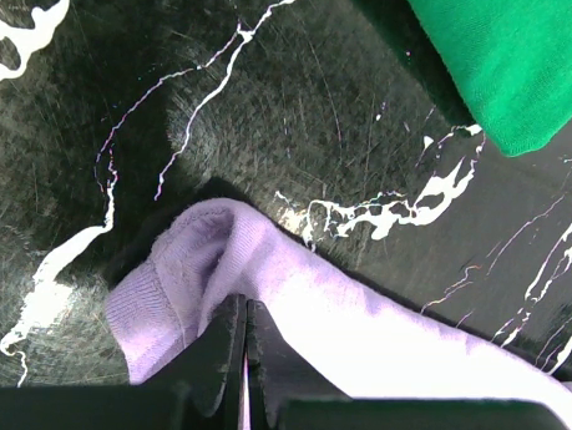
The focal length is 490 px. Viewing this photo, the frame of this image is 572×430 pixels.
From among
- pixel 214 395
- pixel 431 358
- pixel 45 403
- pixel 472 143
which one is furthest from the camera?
pixel 431 358

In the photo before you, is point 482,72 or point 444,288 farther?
point 444,288

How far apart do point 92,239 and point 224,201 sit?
0.123 ft

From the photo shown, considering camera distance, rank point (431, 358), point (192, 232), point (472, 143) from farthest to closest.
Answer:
1. point (431, 358)
2. point (472, 143)
3. point (192, 232)

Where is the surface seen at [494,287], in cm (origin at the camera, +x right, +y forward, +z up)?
(8.9, 21.1, -3.1)

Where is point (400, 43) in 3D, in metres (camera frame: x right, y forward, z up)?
(0.032, 0.142, 0.048)

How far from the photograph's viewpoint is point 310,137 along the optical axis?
5.66 inches

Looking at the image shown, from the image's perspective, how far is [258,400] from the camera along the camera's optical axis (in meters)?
0.073

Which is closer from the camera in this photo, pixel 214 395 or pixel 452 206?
pixel 214 395

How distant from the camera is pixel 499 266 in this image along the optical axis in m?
0.206

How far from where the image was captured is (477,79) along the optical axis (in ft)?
0.448

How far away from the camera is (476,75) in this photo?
0.443 ft

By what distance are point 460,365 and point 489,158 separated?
88mm

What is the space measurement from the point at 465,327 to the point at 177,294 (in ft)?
0.455

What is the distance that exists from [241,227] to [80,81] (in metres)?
0.054

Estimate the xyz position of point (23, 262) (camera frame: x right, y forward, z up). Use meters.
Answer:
(-0.070, 0.124, -0.012)

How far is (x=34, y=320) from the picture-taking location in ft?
0.431

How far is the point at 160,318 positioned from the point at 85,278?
0.024m

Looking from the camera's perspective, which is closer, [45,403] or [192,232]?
[45,403]

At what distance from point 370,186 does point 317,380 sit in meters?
0.089

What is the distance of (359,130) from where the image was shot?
5.88 inches

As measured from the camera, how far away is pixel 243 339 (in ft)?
0.351

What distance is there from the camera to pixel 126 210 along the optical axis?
12.9cm
